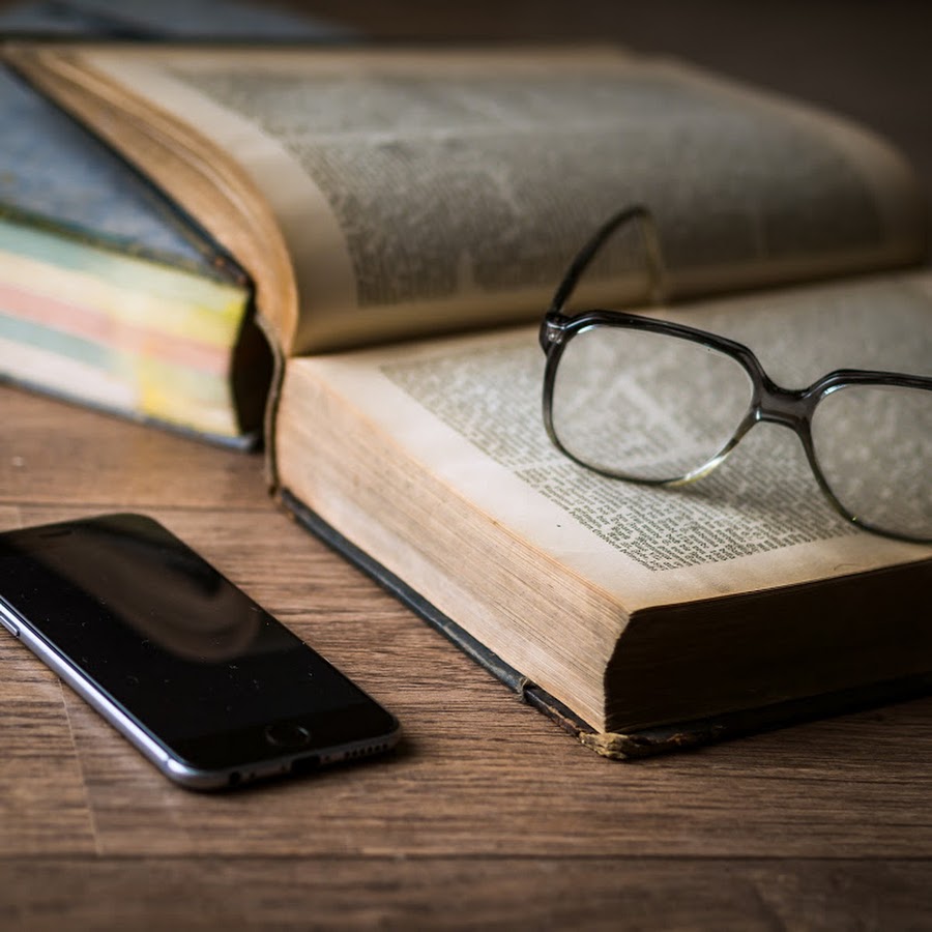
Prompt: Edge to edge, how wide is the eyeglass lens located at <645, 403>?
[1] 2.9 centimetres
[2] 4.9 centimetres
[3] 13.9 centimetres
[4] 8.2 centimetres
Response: 2

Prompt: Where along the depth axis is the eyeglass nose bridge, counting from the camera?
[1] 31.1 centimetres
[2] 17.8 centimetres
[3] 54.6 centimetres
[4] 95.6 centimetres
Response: 3

